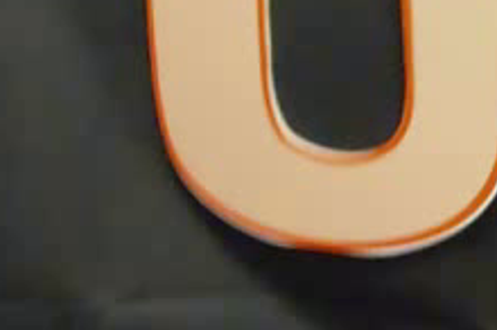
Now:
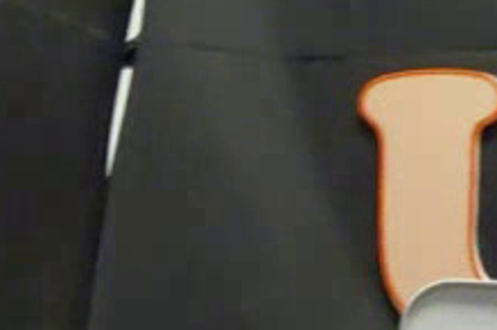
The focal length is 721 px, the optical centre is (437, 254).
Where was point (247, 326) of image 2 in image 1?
[6, 236]
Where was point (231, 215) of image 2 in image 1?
out of view
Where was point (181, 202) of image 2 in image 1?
out of view
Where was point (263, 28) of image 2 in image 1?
out of view
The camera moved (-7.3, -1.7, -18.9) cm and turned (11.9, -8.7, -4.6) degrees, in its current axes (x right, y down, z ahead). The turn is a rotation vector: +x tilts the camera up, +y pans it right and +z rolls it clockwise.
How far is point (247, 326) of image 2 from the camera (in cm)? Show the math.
In image 1: (6, 236)
Lens distortion: too large to triangulate
Depth by eye ≈ 76.8 cm
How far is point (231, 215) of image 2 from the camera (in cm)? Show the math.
In image 1: out of view, so can't triangulate
Depth by eye ≈ 77.9 cm
